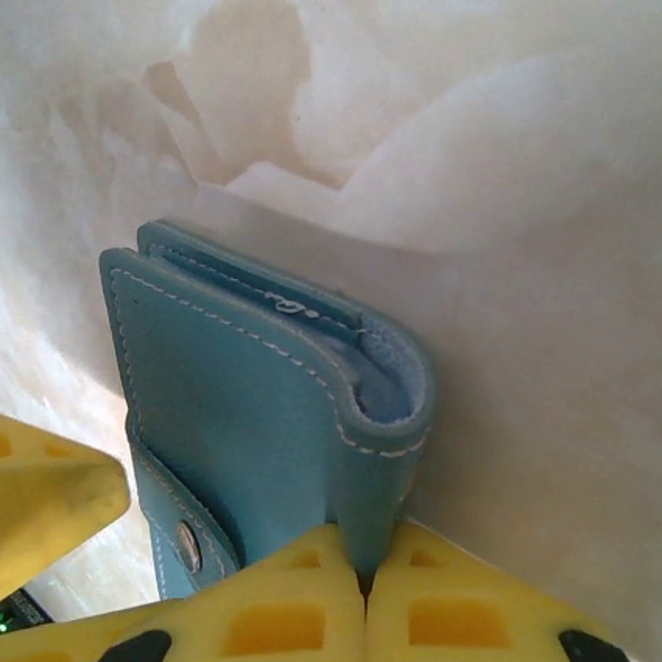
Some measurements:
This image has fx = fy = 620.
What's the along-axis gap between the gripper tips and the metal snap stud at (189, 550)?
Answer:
Roughly 0.016 m.
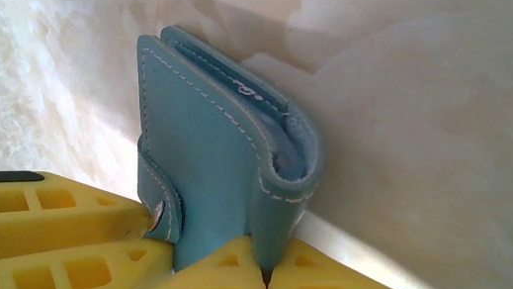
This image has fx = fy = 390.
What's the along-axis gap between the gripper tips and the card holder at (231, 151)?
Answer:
Roughly 0.007 m.
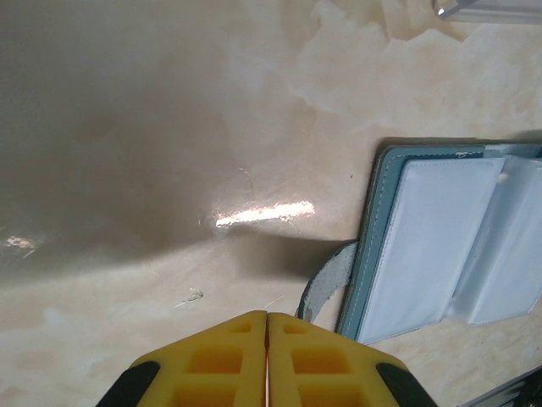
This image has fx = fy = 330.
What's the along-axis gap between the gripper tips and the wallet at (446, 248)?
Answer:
Roughly 0.063 m.
